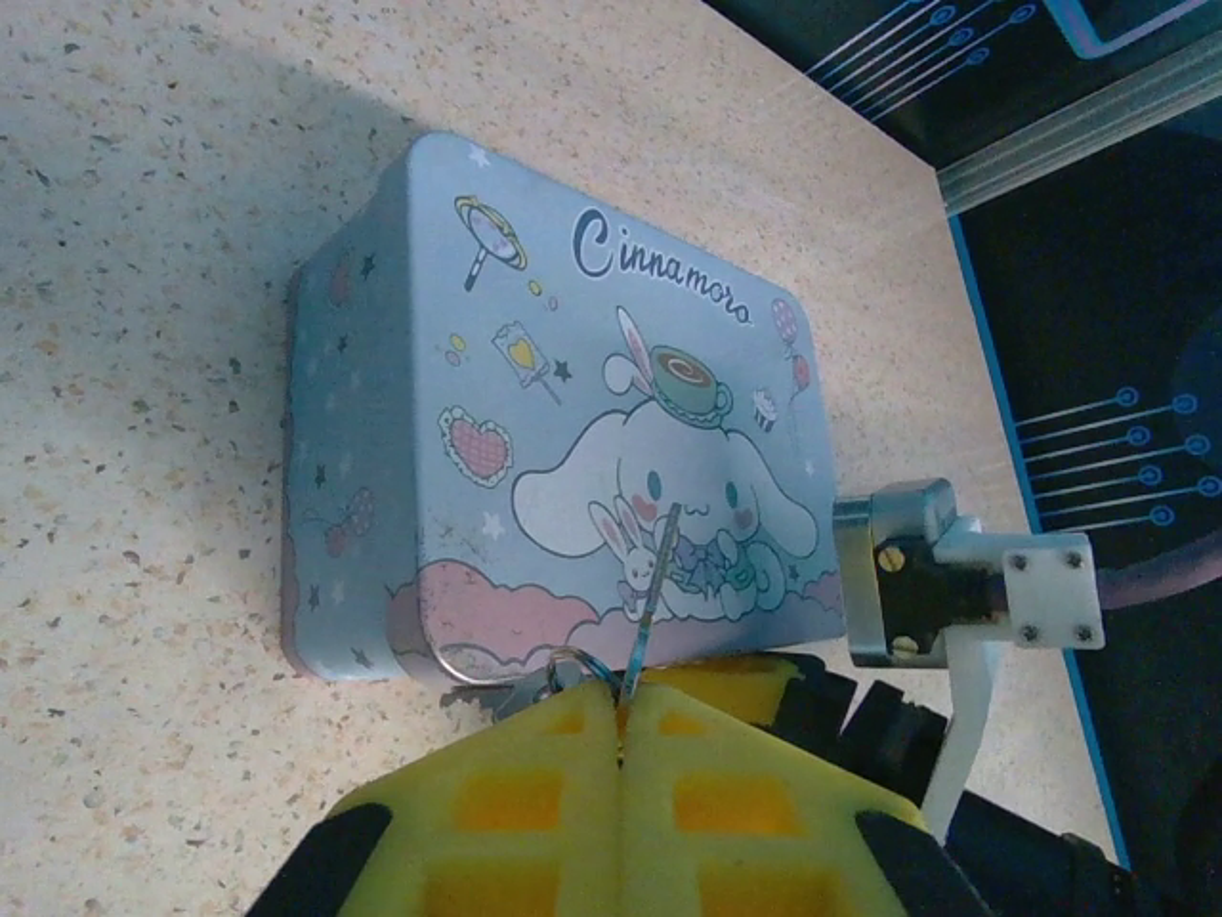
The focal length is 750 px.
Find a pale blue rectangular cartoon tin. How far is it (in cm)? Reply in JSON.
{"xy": [573, 325], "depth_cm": 19.4}
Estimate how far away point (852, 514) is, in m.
0.171
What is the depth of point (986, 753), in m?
0.486
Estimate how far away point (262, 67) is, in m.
0.234
